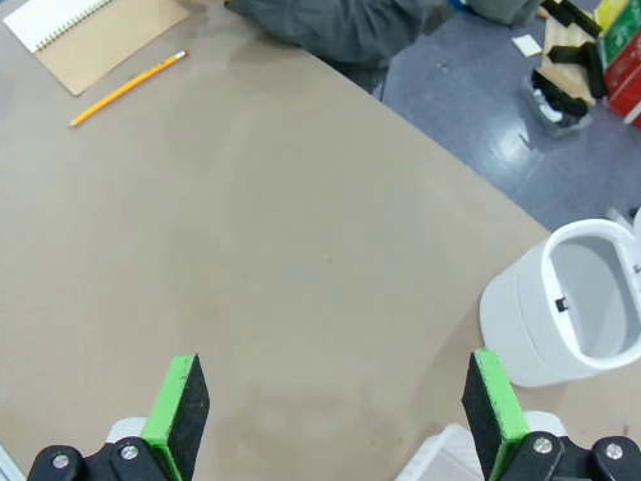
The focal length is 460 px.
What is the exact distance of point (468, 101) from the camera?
1.719 metres

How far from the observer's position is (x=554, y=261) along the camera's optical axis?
1.365ft

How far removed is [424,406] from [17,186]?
1.721 feet

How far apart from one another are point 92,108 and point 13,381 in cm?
33.7

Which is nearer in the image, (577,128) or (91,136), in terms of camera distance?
(91,136)

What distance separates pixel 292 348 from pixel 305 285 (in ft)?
0.213

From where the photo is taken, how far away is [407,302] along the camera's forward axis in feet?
1.534

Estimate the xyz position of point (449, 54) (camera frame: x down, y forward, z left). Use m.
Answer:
(-0.791, 1.810, -0.542)

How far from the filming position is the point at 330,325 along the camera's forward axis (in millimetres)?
453

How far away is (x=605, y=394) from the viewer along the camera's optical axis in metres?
0.439

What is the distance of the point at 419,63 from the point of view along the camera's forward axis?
5.813 ft

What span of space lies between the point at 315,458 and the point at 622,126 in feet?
6.875

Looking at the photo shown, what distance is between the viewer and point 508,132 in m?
1.682

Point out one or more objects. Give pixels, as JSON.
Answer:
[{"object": "white lidded bin", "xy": [578, 312]}]

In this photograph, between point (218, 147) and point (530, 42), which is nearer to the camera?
point (218, 147)

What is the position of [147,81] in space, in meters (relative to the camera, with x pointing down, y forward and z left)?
(-0.204, 0.548, 0.225)

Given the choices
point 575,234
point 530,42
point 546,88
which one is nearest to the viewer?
point 575,234

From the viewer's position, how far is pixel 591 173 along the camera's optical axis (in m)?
1.655
